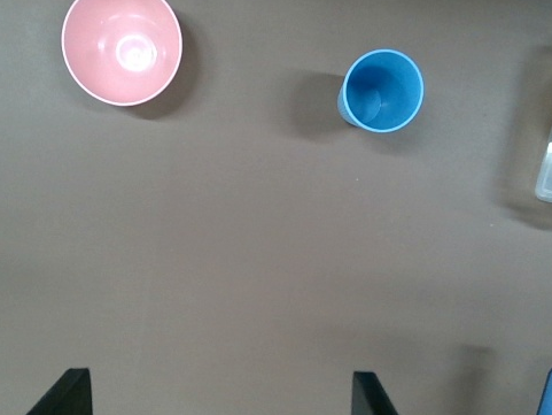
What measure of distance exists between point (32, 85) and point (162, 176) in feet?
0.644

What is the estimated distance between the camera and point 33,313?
1.893 ft

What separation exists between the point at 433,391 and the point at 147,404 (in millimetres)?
397

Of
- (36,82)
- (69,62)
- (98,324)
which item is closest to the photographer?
(69,62)

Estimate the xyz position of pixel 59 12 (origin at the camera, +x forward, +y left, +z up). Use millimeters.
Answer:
(535, 266, 239)

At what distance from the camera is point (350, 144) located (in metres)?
0.571

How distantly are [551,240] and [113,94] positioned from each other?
0.590 metres

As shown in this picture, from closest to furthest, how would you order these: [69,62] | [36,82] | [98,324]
[69,62]
[36,82]
[98,324]

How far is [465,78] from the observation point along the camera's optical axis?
568 millimetres

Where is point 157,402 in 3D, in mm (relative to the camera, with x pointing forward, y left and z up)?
(600, 164, -271)

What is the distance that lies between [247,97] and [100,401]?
45.9 cm

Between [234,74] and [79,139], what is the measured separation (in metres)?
0.213

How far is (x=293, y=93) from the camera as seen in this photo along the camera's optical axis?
0.560 metres

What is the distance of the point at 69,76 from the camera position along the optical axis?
0.544 meters

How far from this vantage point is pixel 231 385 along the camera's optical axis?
23.70 inches

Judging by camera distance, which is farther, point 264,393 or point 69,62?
point 264,393

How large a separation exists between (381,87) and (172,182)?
283 mm

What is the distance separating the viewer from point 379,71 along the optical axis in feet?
1.672

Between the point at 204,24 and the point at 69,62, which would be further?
the point at 204,24

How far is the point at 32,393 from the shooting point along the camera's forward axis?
591 mm

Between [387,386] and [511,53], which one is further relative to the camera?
[387,386]

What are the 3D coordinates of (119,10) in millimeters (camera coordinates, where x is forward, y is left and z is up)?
(515, 183, 230)

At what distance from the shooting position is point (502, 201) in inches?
23.21
